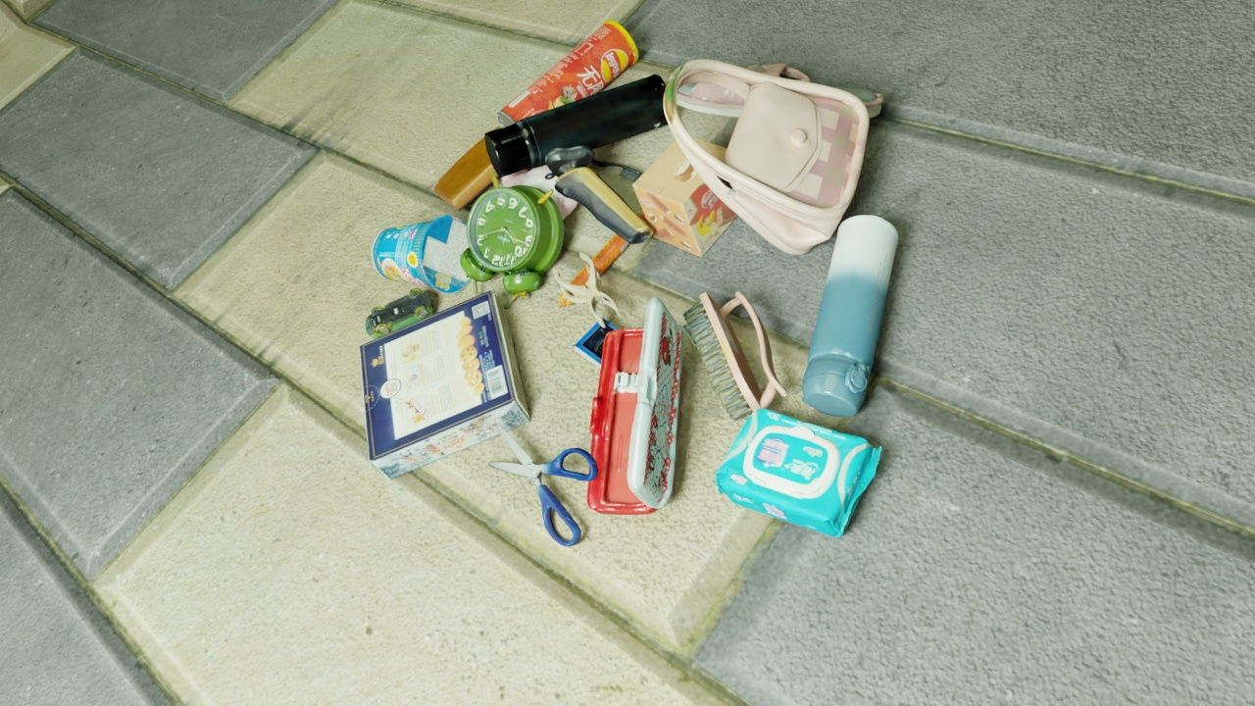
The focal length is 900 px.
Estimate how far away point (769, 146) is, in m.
0.945
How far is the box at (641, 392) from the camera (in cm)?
89.0
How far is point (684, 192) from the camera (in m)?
1.016
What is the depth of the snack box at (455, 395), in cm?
104.6
